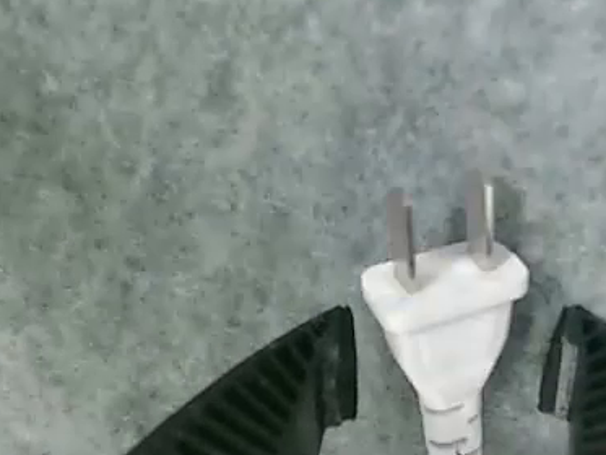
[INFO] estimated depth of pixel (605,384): 98 mm
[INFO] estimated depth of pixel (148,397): 159 mm
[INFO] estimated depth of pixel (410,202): 118 mm
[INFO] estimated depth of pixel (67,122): 141 mm
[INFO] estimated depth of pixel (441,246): 118 mm
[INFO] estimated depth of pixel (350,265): 127 mm
